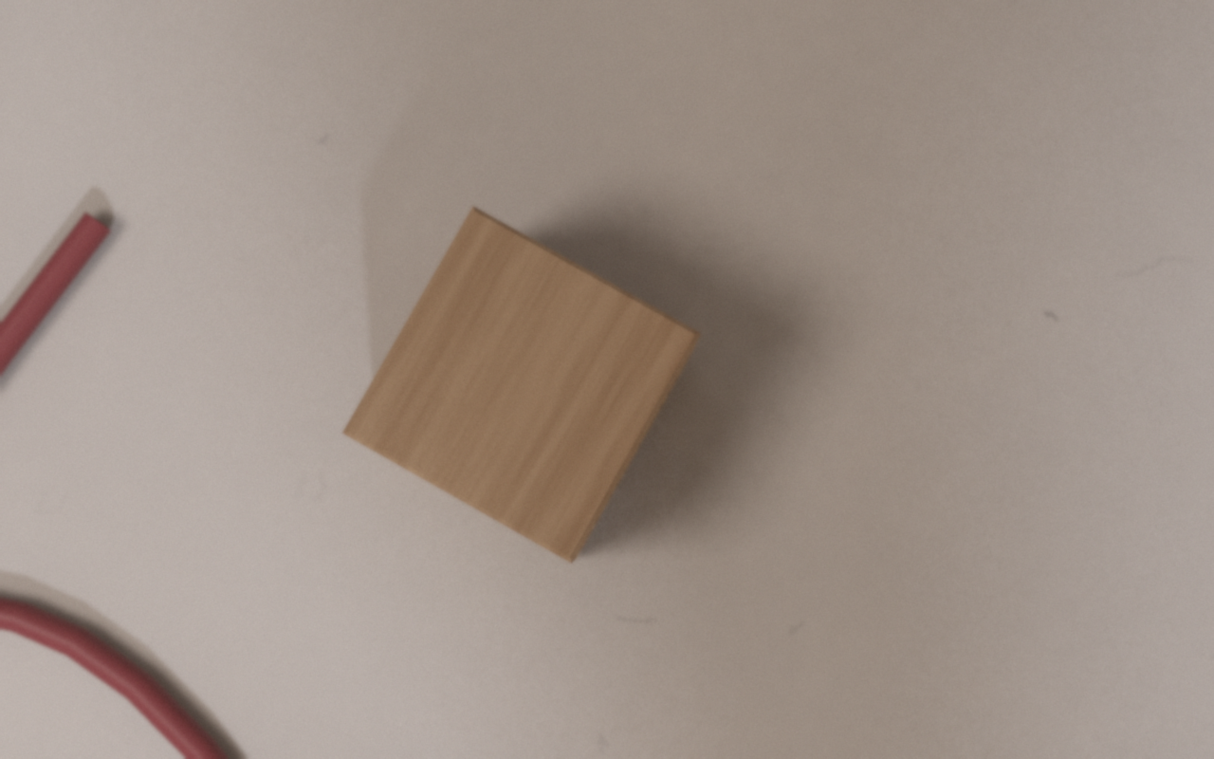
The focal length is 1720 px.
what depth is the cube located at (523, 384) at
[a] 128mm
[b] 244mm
b
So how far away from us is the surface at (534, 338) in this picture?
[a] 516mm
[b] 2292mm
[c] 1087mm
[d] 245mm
d
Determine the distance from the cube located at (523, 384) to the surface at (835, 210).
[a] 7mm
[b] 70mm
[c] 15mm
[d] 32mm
b
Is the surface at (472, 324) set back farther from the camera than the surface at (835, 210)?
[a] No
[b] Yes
a
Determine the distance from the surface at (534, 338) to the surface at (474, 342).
8mm.
